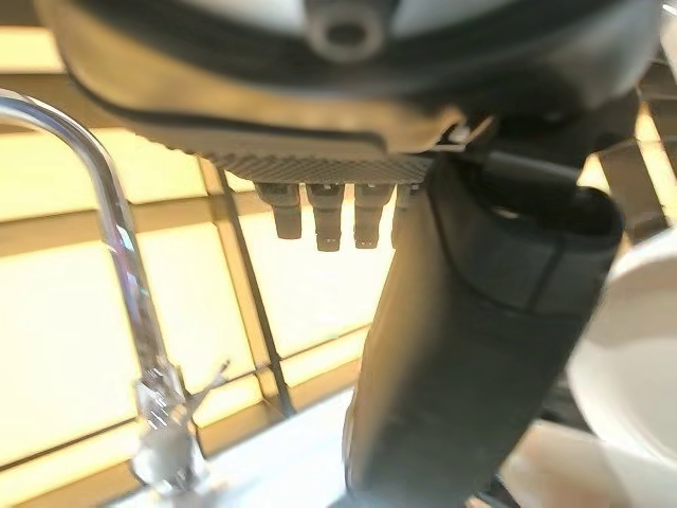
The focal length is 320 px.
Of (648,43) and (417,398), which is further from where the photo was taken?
(417,398)

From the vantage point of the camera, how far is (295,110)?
51 millimetres

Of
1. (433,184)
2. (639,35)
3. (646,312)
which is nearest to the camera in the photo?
(639,35)

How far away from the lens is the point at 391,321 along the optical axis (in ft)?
0.230

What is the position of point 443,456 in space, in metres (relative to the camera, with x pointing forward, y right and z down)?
(0.075, 0.021, 0.043)

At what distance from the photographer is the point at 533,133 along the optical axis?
0.159ft

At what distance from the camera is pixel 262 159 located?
0.238 feet

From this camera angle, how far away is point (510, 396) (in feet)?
0.204

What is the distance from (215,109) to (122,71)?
0.013 m

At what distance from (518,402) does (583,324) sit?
20mm

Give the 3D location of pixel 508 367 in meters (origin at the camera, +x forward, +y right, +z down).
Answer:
(0.060, 0.029, 0.018)

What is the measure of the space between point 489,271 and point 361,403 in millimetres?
51

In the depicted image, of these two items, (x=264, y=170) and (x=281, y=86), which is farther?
(x=264, y=170)

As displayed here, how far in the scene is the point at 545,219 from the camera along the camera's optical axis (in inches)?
1.93

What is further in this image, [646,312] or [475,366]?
[646,312]

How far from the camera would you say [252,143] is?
6.3 centimetres

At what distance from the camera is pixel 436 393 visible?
6.6 centimetres

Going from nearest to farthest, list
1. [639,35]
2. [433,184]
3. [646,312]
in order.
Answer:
[639,35] < [433,184] < [646,312]

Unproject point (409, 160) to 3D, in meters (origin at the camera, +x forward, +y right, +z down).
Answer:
(0.064, 0.011, -0.022)

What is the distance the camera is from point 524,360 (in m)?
0.058

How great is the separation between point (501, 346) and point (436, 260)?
0.019m

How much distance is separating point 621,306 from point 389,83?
0.380m
